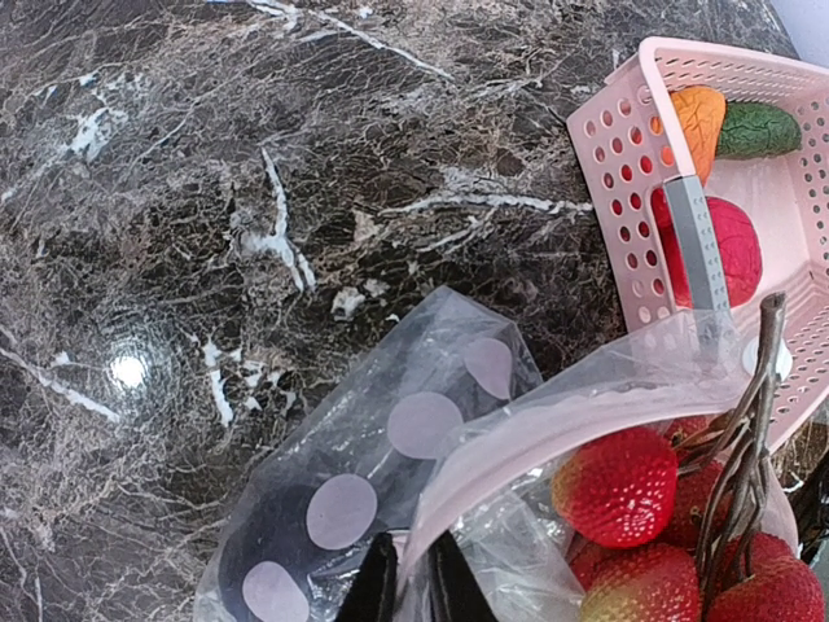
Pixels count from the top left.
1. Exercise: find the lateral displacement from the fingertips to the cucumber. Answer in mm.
right 255
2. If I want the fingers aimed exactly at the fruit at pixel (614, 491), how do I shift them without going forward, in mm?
right 54, then up 2
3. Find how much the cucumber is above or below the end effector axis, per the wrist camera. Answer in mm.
up 114
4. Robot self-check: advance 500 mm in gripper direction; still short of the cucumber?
No.
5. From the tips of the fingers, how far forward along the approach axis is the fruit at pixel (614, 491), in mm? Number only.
12
